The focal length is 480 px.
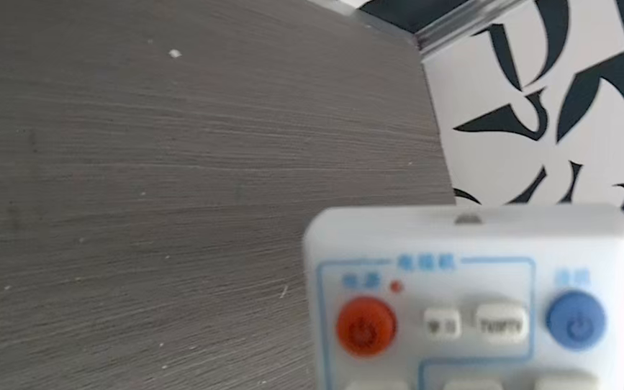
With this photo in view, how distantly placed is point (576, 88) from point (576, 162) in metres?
0.101

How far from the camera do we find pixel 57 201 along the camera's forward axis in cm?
37.7

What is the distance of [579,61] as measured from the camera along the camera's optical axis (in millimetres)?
610

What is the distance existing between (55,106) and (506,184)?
55.3cm

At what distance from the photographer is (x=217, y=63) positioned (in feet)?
1.603

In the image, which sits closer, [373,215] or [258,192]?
[373,215]

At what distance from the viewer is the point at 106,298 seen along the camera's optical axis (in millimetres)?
377

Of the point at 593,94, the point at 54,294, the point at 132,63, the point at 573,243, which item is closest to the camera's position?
the point at 573,243

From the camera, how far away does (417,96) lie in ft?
2.323

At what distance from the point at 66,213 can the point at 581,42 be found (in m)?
0.612

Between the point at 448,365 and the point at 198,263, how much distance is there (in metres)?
0.368

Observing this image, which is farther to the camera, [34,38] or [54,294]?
[34,38]

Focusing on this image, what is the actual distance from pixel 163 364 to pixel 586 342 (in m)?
0.361

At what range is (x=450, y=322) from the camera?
0.224 ft

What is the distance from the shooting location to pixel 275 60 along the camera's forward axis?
539 mm

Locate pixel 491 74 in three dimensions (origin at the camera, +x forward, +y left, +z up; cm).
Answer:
(71.6, -27.9, 18.0)

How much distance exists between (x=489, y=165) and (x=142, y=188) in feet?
1.642

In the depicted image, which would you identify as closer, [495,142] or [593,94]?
[593,94]

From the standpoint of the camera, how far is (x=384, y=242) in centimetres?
7.0

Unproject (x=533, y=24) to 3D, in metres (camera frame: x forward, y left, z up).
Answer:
(0.662, -0.328, 0.243)

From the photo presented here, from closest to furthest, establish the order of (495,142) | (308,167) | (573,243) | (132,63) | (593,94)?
(573,243), (132,63), (308,167), (593,94), (495,142)

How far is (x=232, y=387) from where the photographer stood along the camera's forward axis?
41.1cm

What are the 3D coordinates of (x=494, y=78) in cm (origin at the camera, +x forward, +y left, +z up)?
(71.1, -28.4, 17.2)
